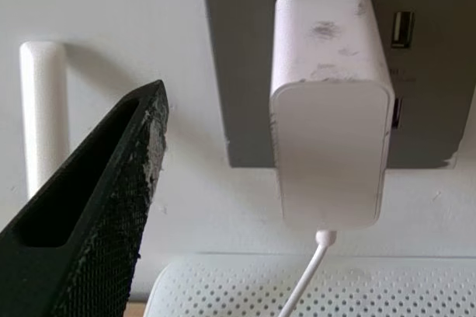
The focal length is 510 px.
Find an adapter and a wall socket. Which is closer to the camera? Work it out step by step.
Adapter: pixel (328, 108), depth ≈ 12.1 cm
Wall socket: pixel (467, 57), depth ≈ 16.3 cm
Compare the depths: 12.1 < 16.3
Closer: adapter
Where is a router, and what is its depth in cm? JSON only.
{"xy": [383, 315], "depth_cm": 23.0}
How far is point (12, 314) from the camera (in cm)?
6.2
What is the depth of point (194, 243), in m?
0.249
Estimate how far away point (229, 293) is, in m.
0.242
